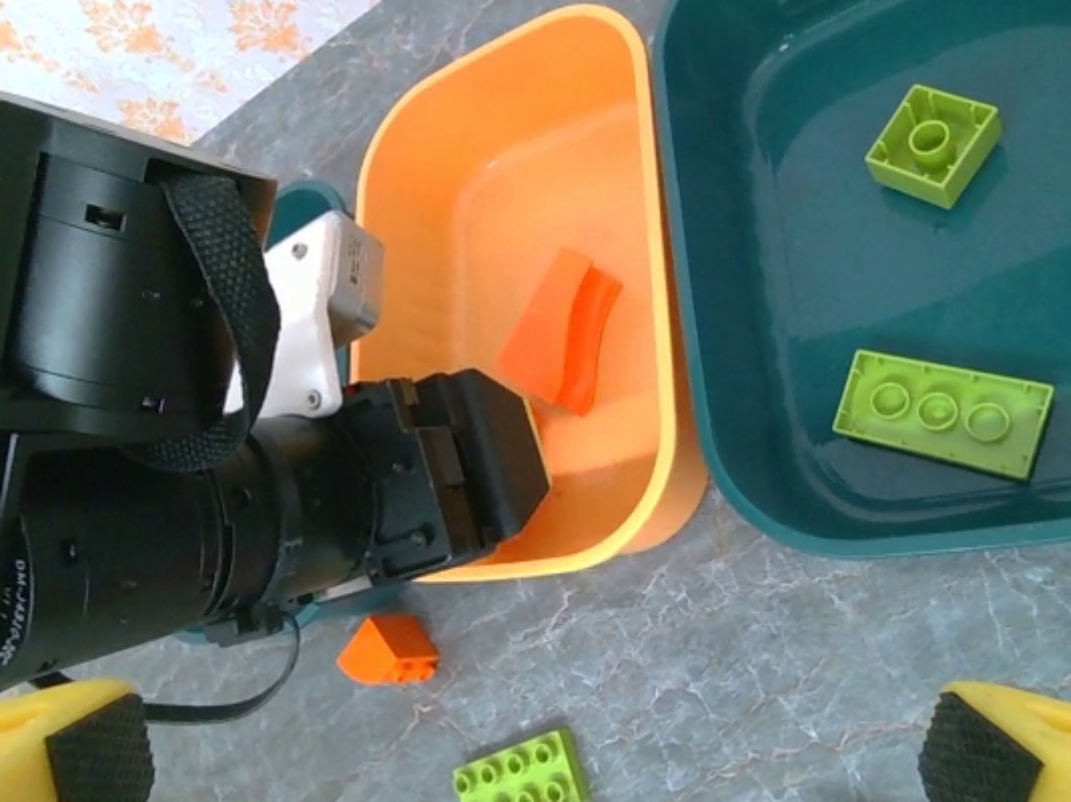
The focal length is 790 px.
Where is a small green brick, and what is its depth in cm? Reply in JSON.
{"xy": [530, 780], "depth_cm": 34.2}
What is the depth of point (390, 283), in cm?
40.1
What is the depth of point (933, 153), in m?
0.278
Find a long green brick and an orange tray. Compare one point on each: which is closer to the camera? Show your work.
Long green brick: at (979, 420), depth ≈ 26.4 cm
Orange tray: at (516, 157), depth ≈ 42.0 cm
Comparison: 26.4 < 42.0
Closer: long green brick
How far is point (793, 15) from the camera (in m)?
0.330
